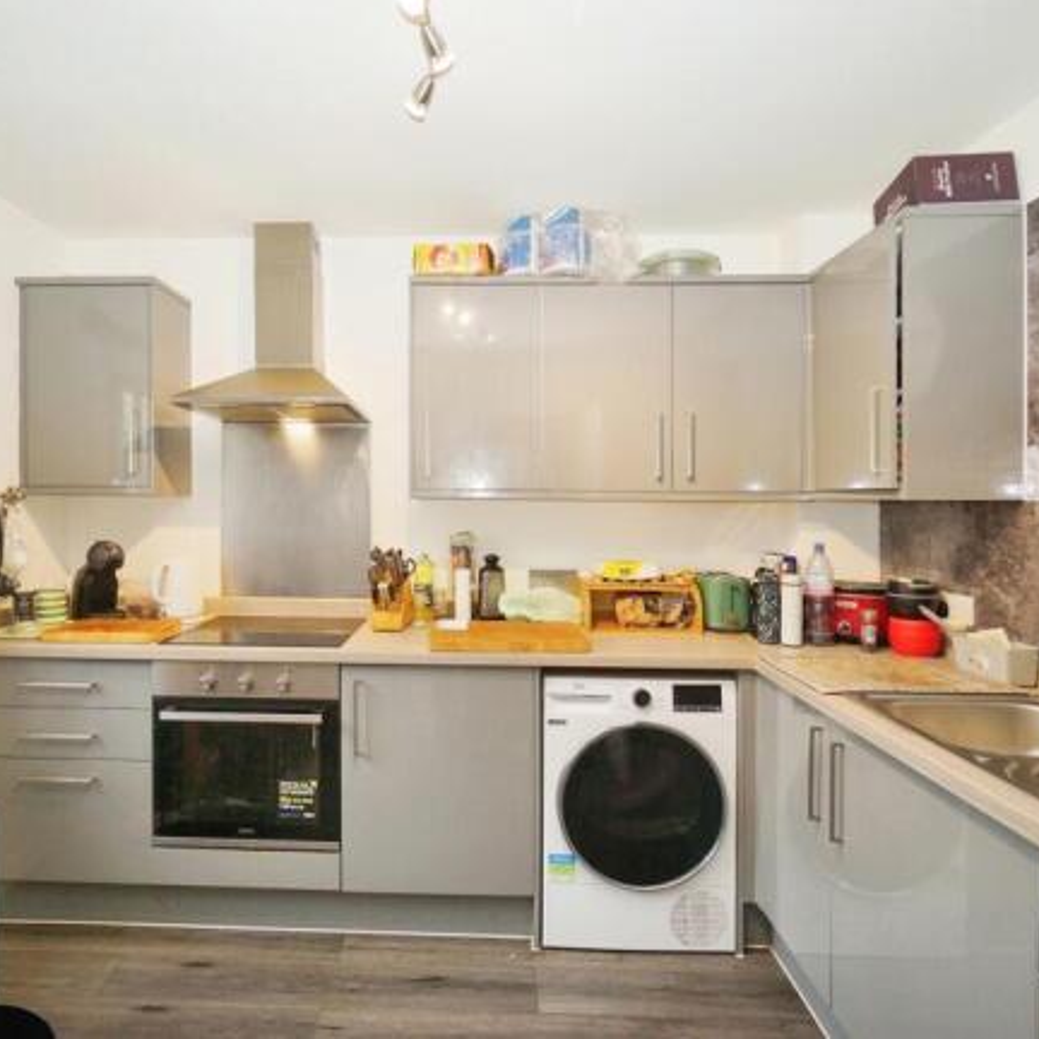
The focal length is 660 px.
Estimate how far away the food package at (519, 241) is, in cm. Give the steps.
Endpoints: (519, 215), (519, 275)
Real size ≈ 21.7 cm
Size in pixels = 275 - 215 = 60 px
Depth = focal length × real size / size in pixels = 660 × 21.7 / 60 = 238.7 cm
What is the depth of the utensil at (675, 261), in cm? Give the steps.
Endpoints: (639, 263), (721, 263)
Real size ≈ 30.2 cm
Size in pixels = 721 - 639 = 82 px
Depth = focal length × real size / size in pixels = 660 × 30.2 / 82 = 243.1 cm
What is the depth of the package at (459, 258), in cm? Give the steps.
Endpoints: (411, 259), (496, 258)
Real size ≈ 31.0 cm
Size in pixels = √((496 - 411)² + (259 - 258)²) = 85 px
Depth = focal length × real size / size in pixels = 660 × 31.0 / 85 = 240.7 cm
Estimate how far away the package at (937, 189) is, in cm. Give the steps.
Endpoints: (873, 202), (1018, 176)
Real size ≈ 41.9 cm
Size in pixels = √((1018 - 873)² + (202 - 176)²) = 147 px
Depth = focal length × real size / size in pixels = 660 × 41.9 / 147 = 188.1 cm
